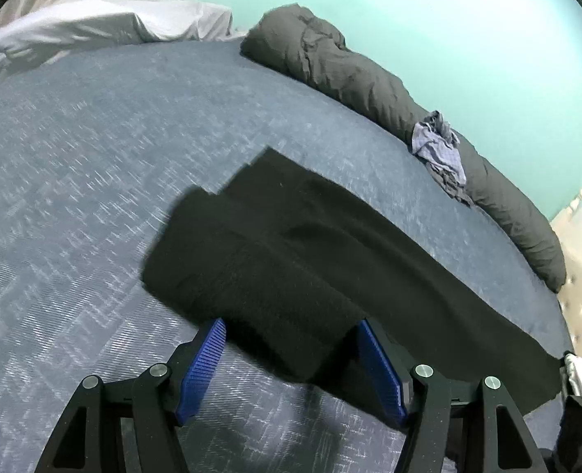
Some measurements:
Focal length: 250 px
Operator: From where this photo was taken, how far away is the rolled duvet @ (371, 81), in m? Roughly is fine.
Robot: 0.63 meters.
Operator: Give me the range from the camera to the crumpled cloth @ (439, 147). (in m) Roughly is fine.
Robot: 0.67 meters.
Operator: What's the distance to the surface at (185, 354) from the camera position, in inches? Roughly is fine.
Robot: 3 inches.
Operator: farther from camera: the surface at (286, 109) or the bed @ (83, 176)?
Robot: The surface at (286, 109).
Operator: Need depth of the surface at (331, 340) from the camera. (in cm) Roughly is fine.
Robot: 13 centimeters.
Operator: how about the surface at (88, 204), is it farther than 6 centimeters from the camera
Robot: Yes.
